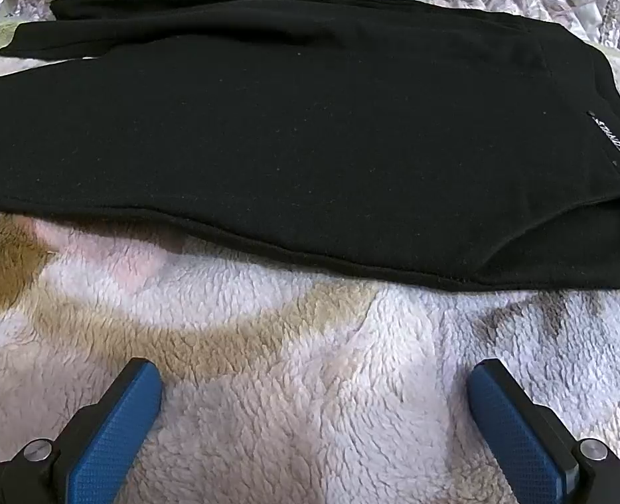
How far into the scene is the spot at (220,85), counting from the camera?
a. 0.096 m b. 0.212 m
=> b. 0.212 m
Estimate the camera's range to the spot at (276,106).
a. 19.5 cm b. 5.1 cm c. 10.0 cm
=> a. 19.5 cm
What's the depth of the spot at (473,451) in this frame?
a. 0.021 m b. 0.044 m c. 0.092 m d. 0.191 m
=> c. 0.092 m
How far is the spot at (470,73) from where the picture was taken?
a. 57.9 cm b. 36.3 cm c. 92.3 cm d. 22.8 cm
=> d. 22.8 cm
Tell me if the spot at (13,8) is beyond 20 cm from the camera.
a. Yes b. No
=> a. Yes
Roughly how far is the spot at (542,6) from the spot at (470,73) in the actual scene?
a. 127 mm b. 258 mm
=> b. 258 mm
